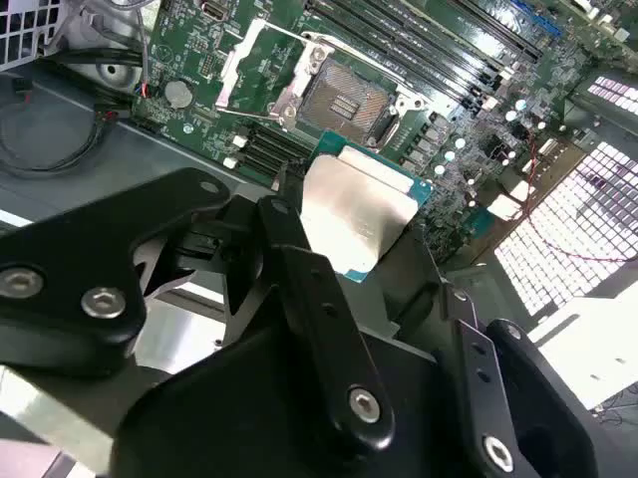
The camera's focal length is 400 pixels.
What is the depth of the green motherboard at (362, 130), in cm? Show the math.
Real size: about 31.9 cm
Opposite edges: (152, 130), (564, 130)
Size in pixels = 564 - 152 = 412 px
Distance from the camera = focal length * real size / size in pixels = 400 * 31.9 / 412 = 31.0 cm
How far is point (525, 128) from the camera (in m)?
0.298
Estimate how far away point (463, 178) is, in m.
0.332
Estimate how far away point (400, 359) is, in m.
0.088
